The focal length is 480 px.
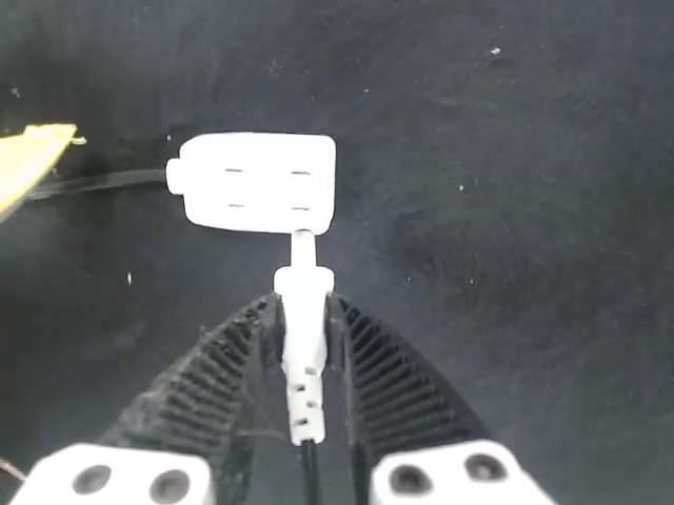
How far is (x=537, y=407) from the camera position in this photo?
0.210 m

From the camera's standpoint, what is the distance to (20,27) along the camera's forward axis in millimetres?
151

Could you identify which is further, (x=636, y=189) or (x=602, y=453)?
(x=602, y=453)

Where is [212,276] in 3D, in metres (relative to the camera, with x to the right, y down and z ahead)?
(-0.046, 0.012, 0.187)

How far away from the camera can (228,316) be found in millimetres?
194

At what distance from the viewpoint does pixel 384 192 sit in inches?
6.78

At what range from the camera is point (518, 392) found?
207 millimetres

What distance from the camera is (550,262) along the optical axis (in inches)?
7.21

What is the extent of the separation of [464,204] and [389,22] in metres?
0.067

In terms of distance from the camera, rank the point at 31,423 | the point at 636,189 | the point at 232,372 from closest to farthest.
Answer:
the point at 232,372
the point at 636,189
the point at 31,423

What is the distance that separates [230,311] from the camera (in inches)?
7.61

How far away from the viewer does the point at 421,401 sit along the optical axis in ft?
0.298

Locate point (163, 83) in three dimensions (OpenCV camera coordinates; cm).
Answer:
(-5.5, -5.3, 15.8)

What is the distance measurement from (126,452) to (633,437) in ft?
0.743

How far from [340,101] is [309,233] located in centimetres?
4.5

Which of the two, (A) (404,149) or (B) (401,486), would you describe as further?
(A) (404,149)

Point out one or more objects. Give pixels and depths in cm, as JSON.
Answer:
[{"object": "white outlet block", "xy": [259, 182], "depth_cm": 15.4}, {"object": "small white two-prong plug", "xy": [305, 338], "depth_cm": 12.6}]
